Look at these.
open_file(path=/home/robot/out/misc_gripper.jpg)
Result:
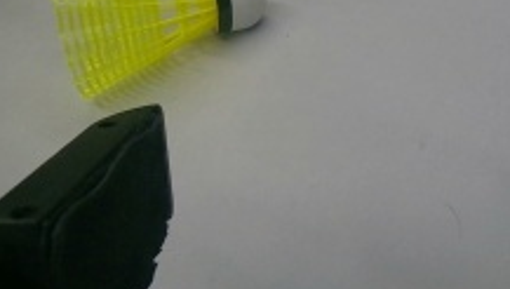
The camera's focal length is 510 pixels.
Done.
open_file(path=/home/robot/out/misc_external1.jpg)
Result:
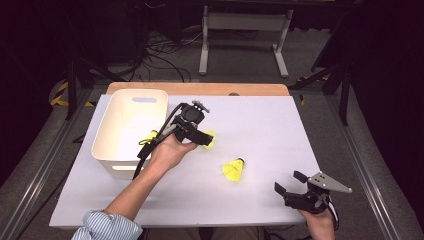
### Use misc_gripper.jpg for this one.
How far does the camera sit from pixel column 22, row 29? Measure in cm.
27.7cm

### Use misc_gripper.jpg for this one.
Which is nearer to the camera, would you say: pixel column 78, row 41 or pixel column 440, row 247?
pixel column 440, row 247

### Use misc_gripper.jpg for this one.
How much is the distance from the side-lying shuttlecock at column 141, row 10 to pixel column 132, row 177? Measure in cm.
12.9cm

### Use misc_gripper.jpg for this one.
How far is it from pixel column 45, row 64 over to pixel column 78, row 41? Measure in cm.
6.2cm

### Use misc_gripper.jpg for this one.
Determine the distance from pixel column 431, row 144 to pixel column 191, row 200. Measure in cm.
7.8cm

